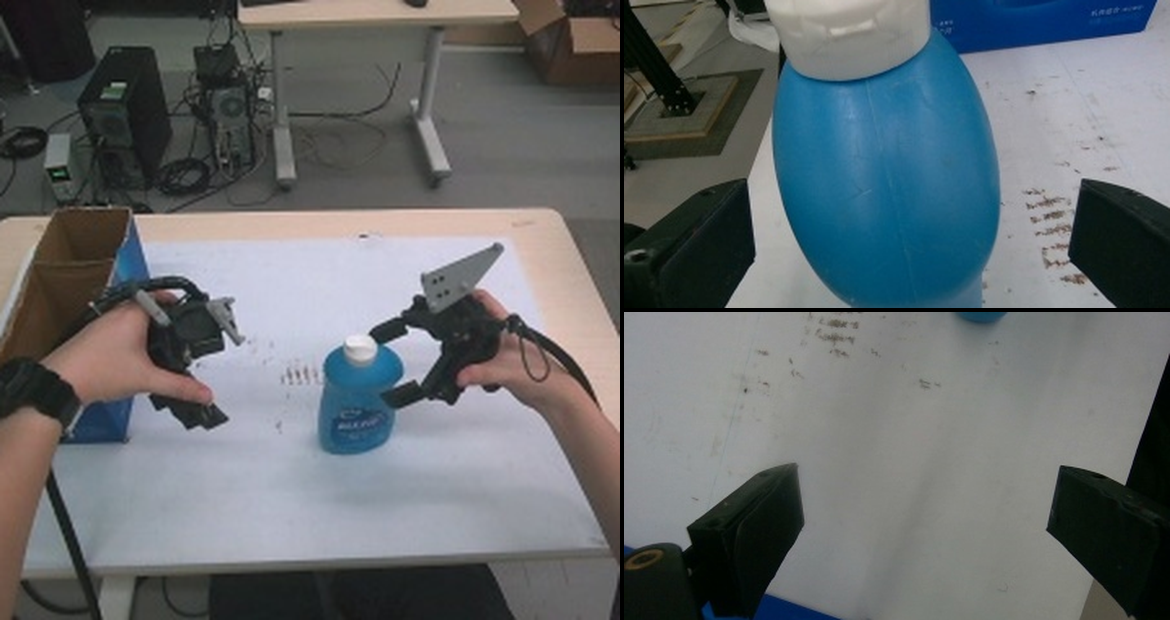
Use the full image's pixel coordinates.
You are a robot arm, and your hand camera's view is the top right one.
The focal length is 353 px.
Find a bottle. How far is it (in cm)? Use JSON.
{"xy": [885, 199], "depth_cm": 6.6}
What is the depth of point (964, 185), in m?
0.069
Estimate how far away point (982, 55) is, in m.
0.377
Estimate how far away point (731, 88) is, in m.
1.648
